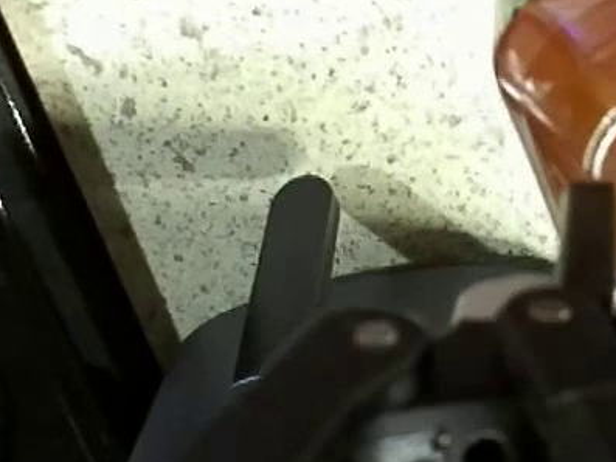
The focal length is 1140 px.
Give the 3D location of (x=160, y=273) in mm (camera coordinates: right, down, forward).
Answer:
(-78, 22, 662)

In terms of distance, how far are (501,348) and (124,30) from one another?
0.493 meters

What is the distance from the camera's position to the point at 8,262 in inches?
24.18

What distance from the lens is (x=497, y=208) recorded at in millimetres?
603

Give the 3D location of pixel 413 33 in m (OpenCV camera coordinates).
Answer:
(0.052, -0.098, 0.562)

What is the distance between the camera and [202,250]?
64.9 centimetres

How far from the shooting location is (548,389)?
0.356ft

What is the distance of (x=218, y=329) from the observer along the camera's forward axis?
2.099 ft

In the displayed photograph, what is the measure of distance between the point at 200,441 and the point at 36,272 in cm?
52.2

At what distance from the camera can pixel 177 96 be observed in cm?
60.4

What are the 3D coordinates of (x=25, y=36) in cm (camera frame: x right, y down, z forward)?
(-13.7, -9.8, 60.1)

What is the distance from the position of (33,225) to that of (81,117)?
60 mm

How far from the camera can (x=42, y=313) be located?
24.77 inches

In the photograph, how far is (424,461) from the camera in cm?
11.8

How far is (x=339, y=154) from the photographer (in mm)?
604
